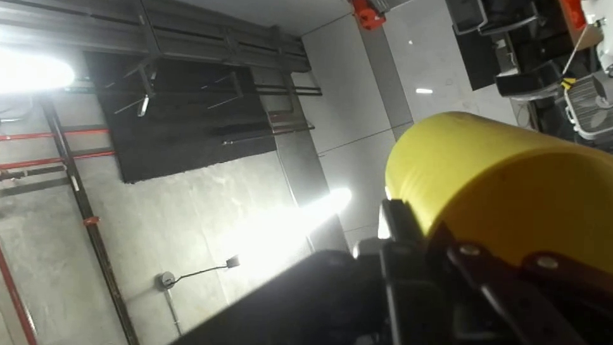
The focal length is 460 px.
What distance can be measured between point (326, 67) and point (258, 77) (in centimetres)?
104.1

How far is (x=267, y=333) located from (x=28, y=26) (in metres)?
3.64

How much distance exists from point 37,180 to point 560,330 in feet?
12.13

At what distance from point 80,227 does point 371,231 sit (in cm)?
380.7

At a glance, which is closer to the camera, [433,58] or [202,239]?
[202,239]

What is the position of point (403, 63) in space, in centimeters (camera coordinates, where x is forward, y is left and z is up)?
(569.0, -119.0, 134.5)

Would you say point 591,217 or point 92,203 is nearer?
point 591,217

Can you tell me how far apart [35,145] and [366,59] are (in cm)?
391.2

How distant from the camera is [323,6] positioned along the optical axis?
17.485ft

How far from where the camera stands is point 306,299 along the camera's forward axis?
0.11m

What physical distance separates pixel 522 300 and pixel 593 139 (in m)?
4.13

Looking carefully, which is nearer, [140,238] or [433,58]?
[140,238]

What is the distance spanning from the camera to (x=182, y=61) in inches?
180.76

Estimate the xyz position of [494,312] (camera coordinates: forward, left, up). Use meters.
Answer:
(0.098, -0.040, -0.030)

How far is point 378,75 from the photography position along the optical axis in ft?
19.27

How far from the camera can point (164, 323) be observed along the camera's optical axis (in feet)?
12.76

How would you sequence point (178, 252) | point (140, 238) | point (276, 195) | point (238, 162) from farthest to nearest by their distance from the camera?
point (276, 195)
point (238, 162)
point (178, 252)
point (140, 238)

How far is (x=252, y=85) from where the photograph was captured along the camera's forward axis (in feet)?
17.68

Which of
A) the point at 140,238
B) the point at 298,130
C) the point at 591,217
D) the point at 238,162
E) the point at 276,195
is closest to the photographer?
the point at 591,217

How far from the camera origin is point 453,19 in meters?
4.71

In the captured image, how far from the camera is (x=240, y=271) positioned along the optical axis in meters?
4.72

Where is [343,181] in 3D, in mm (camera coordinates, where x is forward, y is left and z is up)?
(6304, -506, -117)

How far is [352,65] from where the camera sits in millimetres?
5987
